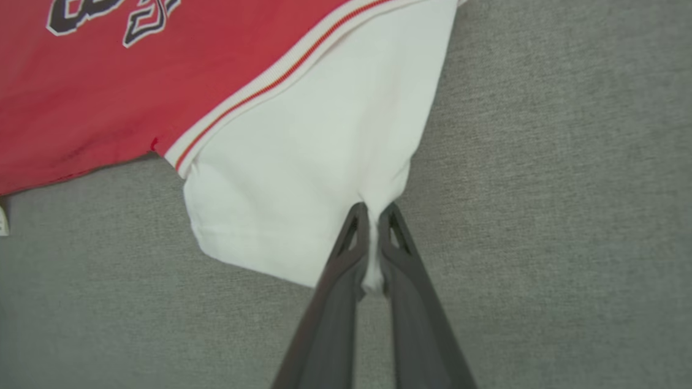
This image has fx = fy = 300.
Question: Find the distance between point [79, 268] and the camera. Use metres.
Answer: Somewhere near 0.199 meters.

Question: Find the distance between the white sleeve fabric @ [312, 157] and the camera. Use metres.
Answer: Somewhere near 0.129 meters.

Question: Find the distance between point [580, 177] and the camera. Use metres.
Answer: Somewhere near 0.118 meters.

